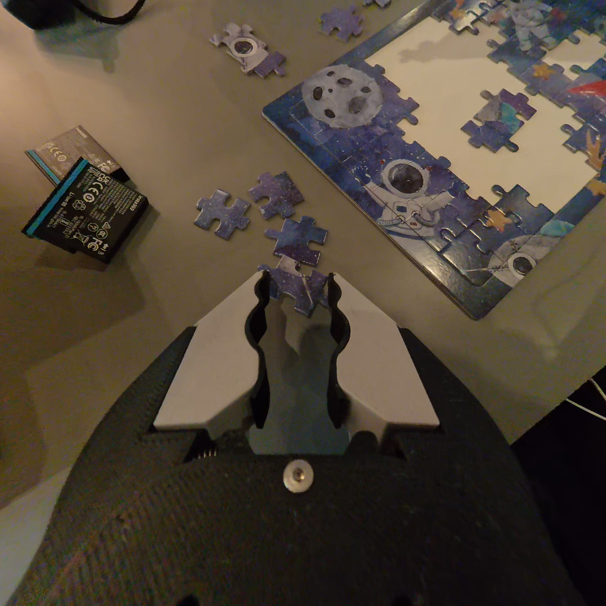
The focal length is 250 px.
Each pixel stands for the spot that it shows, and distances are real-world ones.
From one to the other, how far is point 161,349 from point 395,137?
0.719 ft

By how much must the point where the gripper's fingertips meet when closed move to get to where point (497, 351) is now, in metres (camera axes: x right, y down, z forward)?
(0.117, 0.044, 0.000)

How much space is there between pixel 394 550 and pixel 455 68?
0.994 feet

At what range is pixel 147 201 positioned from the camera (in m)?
0.171

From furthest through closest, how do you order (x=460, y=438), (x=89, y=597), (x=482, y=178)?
(x=482, y=178) → (x=460, y=438) → (x=89, y=597)

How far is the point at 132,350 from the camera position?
0.499ft

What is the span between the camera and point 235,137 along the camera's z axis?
0.190m

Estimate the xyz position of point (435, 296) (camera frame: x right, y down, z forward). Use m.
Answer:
(0.084, -0.004, 0.161)

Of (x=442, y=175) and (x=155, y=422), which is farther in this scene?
(x=442, y=175)

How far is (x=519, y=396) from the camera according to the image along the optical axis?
5.79 inches

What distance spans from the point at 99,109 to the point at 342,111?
0.186 meters

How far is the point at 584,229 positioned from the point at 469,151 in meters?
0.093

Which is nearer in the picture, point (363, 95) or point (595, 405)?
point (595, 405)

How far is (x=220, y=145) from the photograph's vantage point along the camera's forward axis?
0.188m

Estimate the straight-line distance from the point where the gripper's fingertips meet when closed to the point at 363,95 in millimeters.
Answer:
162

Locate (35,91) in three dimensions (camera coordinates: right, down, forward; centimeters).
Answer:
(-20.9, -16.5, 19.8)

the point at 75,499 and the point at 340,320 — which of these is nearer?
the point at 75,499

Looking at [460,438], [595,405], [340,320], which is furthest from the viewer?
[595,405]

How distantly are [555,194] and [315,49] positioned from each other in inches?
8.53

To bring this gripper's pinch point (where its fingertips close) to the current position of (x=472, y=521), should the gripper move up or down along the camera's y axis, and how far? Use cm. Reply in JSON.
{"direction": "down", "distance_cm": 5.3}

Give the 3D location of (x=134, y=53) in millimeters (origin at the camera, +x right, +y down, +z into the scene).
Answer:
(-138, -204, 208)

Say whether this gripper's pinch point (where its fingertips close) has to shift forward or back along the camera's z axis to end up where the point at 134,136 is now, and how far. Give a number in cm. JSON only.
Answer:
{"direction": "forward", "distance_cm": 3.6}

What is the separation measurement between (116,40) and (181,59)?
5.9cm

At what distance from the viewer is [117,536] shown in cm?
4.3

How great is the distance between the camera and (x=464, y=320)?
0.158 m

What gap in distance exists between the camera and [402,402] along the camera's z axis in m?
0.068

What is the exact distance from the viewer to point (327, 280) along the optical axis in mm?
164
